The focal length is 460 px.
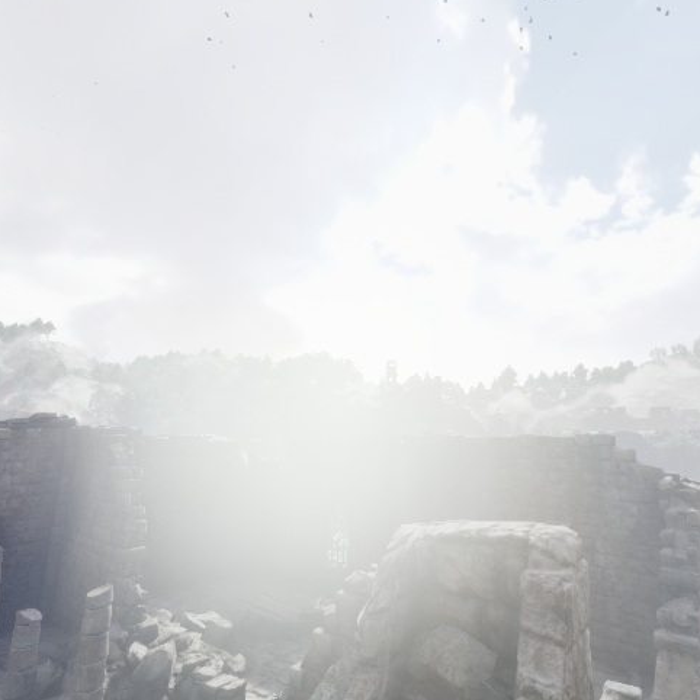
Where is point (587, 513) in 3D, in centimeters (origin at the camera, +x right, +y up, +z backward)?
(791, -554, -1509)

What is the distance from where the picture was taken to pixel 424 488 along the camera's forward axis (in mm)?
19070

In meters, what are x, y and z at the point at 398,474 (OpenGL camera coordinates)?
(2.10, -5.41, -19.57)

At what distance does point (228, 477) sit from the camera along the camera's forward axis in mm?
24026

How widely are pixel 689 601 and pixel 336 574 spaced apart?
566 inches

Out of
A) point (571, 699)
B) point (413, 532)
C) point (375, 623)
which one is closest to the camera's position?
point (571, 699)

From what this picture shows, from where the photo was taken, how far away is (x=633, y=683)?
12.7 meters

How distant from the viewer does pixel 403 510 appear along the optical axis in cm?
1894

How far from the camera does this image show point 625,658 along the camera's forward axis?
1370cm

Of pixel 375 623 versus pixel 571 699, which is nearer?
pixel 571 699

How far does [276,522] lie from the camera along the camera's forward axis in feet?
79.3

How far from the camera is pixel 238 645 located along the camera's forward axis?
48.7 ft

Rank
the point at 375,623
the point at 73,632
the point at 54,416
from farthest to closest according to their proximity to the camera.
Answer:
the point at 54,416, the point at 73,632, the point at 375,623

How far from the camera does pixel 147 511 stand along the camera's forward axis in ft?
68.4

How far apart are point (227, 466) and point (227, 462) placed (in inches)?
9.0

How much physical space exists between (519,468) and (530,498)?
43.5 inches

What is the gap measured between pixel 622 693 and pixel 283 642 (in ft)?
38.3

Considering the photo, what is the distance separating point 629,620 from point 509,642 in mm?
15064

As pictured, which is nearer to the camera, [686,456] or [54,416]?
[54,416]

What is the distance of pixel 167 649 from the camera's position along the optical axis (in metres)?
12.5

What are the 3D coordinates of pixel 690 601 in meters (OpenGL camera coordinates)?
(8.00, -5.99, -10.53)

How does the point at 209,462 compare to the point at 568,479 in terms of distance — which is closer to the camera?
the point at 568,479

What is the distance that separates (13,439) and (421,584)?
19.3 m
